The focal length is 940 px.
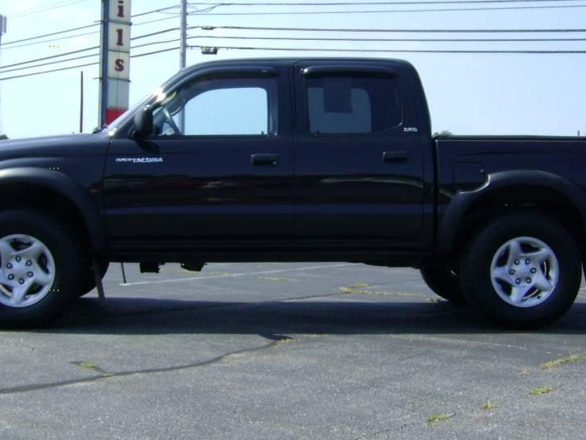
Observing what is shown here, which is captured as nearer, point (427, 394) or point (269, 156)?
point (427, 394)

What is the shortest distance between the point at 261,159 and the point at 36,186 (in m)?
1.68

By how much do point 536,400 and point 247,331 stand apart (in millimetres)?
2614

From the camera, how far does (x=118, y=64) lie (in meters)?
33.7

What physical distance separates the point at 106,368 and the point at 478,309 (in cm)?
301

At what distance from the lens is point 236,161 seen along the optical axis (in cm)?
706

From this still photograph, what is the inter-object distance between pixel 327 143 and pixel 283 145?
345 millimetres

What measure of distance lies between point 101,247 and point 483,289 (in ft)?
9.54

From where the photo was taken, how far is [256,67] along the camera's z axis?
24.2ft

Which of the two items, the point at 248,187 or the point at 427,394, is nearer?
the point at 427,394

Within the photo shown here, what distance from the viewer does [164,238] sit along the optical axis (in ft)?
23.2

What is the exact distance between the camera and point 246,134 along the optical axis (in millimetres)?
7200

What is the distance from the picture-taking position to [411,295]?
9.36 metres

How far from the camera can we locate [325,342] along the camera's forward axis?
6.50m

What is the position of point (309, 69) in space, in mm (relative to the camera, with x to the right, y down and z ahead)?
(129, -1190, 7368)

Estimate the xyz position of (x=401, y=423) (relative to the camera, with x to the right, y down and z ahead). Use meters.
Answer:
(0.51, 0.95, 4.42)

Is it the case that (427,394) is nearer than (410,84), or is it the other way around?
(427,394)

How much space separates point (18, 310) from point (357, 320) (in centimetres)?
264

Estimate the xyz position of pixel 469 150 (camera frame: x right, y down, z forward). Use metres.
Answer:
(1.36, -0.53, 7.17)

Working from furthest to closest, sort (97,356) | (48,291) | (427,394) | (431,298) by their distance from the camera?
(431,298), (48,291), (97,356), (427,394)

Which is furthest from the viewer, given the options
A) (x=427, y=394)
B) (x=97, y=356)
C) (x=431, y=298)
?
(x=431, y=298)

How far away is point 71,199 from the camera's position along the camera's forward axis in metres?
6.96

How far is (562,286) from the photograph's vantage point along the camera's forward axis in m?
7.15
